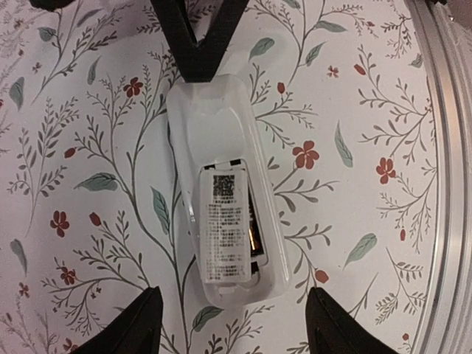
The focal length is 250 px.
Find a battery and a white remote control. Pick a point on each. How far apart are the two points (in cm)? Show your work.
Battery: at (256, 231), depth ≈ 12.7 cm
White remote control: at (222, 141), depth ≈ 13.0 cm
Offset in the image plane ≈ 5.0 cm
Depth offset = 13.0 − 12.7 = 0.3 cm
Total distance = √(offset in the image plane² + depth offset²) = √(5.0² + 0.3²) = 5.0 cm
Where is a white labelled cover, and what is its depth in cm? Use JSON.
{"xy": [225, 225], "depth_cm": 11.9}
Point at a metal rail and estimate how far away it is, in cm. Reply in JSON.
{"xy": [450, 185], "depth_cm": 15.9}
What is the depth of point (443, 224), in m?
0.153
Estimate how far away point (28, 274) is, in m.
0.131
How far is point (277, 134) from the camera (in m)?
0.155
